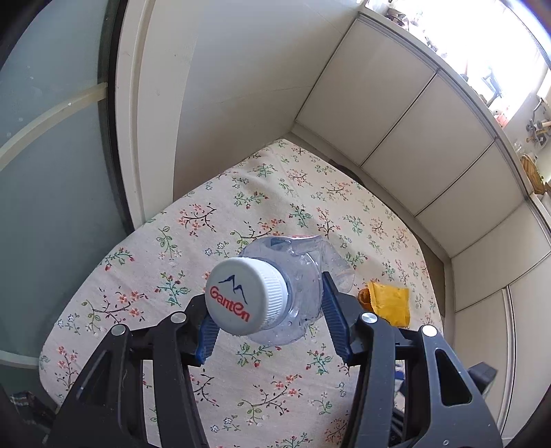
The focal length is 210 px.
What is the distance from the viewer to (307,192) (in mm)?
377

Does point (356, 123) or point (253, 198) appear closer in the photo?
point (253, 198)

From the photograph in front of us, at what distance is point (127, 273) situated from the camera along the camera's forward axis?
0.193 meters

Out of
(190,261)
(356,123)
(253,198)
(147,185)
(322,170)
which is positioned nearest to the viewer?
(147,185)

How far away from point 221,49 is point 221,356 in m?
0.468

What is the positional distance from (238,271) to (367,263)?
1.057 feet

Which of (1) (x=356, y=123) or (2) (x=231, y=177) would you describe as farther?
(1) (x=356, y=123)

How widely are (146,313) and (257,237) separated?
0.176 m

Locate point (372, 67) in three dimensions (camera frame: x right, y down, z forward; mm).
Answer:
(401, -648, 623)

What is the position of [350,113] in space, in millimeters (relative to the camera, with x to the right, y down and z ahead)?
(334, -497, 811)

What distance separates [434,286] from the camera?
2.795ft

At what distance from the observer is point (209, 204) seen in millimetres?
293

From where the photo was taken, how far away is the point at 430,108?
600 mm

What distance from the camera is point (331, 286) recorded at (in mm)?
102

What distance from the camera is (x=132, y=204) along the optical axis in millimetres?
198

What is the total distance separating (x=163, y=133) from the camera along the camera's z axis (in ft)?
0.588

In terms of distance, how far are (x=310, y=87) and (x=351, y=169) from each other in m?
0.453

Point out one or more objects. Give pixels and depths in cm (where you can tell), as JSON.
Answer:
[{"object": "floral tablecloth", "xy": [207, 213], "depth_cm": 28.3}, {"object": "frosted glass door", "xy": [51, 172]}, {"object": "crushed clear plastic bottle", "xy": [303, 272]}]
